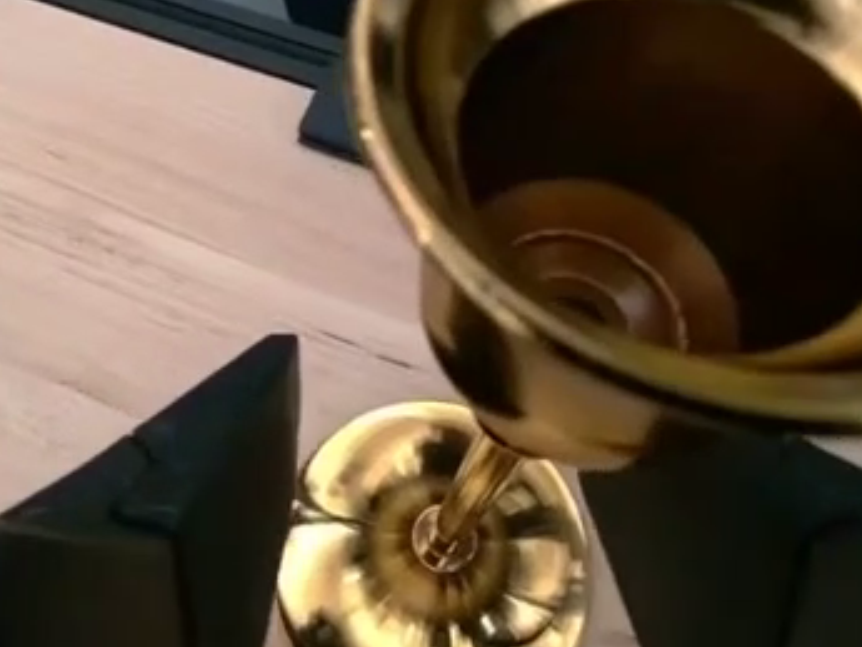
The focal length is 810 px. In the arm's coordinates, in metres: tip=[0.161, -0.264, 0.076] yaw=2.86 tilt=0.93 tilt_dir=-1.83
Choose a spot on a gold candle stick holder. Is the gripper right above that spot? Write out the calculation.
Gold candle stick holder: pixel (733, 108)
Spot straight below the gripper: (421, 526)
Offset right in the picture ≈ 0.026 m
Offset up in the picture ≈ 0.008 m
Picture right, in the arm's axes = (cos(yaw), sin(yaw)) = (cos(2.86), sin(2.86)) = (-0.961, 0.278)
Picture up, in the arm's axes = (-sin(yaw), cos(yaw)) = (-0.278, -0.961)
Move = offset right · picture right + offset up · picture up = 0.026 · (-0.961, 0.278) + 0.008 · (-0.278, -0.961) = (-0.027, 0.000) m
Goal = tip + move = (0.161, -0.264) + (-0.027, 0.000) = (0.134, -0.264) m
Length of the move = √((-0.027)² + 0.000²) = 0.027 m
Lined up (within 0.02 m)? 0.027 ≥ 0.02, so no
